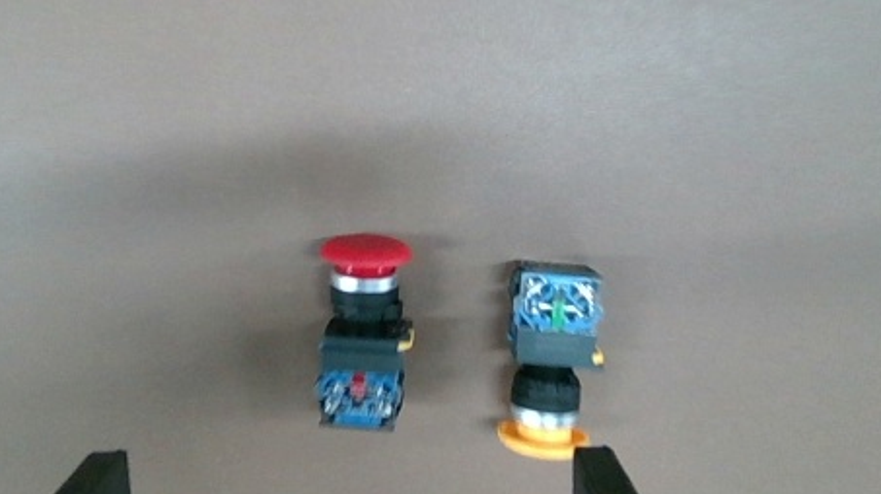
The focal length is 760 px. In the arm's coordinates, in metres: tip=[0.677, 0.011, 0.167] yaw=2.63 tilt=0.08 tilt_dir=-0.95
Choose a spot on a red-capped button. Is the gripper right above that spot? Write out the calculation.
Red-capped button: at (360, 253)
Where the gripper would land: (400, 299)
Gap right in the picture ≈ -0.016 m
Gap up in the picture ≈ 0.020 m
Picture right, in the arm's axes = (cos(yaw), sin(yaw)) = (cos(2.63), sin(2.63)) = (-0.872, 0.490)
Picture up, in the arm's axes = (-sin(yaw), cos(yaw)) = (-0.490, -0.872)
Move = gap right · picture right + gap up · picture up = -0.016 · (-0.872, 0.490) + 0.020 · (-0.490, -0.872) = (0.004, -0.025) m
Goal = tip + move = (0.677, 0.011) + (0.004, -0.025) = (0.681, -0.014) m
Length of the move = √(0.004² + (-0.025)²) = 0.025 m
Lined up (within 0.02 m)? 0.025 ≥ 0.02, so no
